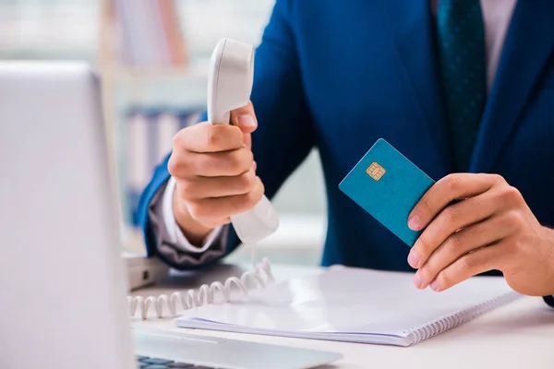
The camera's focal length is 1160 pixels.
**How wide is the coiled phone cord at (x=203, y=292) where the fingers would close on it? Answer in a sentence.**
Width-wise, the coiled phone cord at (x=203, y=292) comes in at 1.8 cm.

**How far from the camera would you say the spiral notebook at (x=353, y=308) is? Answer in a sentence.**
The spiral notebook at (x=353, y=308) has a depth from the camera of 103.9 cm.

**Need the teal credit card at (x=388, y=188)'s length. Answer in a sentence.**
In the real world, the longest dimension of the teal credit card at (x=388, y=188) is about 8.3 cm.

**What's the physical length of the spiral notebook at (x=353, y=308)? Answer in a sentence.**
At its longest, the spiral notebook at (x=353, y=308) measures roughly 30.8 cm.

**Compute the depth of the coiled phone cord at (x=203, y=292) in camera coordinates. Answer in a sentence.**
Along the camera's viewing axis, the coiled phone cord at (x=203, y=292) is 110.6 cm out.

